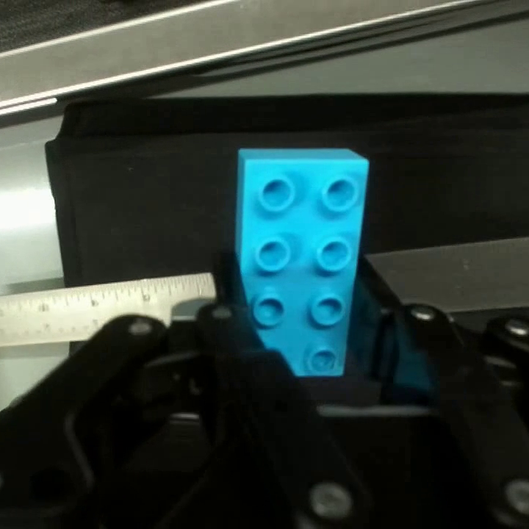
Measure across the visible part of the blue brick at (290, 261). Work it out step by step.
Actual size: about 3.5 cm
Edge pixels: (238, 259), (356, 264)
Size in the image = sqrt((356 - 238)^2 + (264 - 259)^2) = 118 px
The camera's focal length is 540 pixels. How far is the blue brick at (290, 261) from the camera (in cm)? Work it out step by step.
Distance = focal length * actual size / size in the image = 540 * 3.5 / 118 = 16.0 cm
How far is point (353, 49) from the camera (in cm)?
24.7
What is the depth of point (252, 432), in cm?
8.1
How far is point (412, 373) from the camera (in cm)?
11.5
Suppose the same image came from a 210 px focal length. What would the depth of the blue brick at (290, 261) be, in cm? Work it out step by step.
Distance = focal length * actual size / size in the image = 210 * 3.5 / 118 = 6.2 cm
